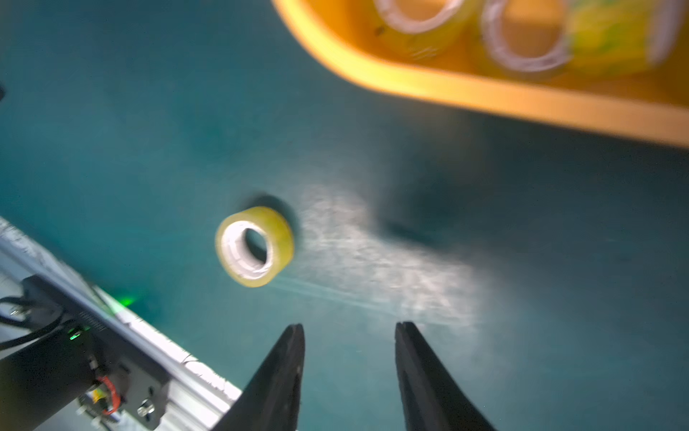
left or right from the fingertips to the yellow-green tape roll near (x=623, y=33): right
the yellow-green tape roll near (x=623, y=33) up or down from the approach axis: up
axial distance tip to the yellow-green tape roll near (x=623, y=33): 0.036 meters
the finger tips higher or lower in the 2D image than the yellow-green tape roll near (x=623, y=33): lower
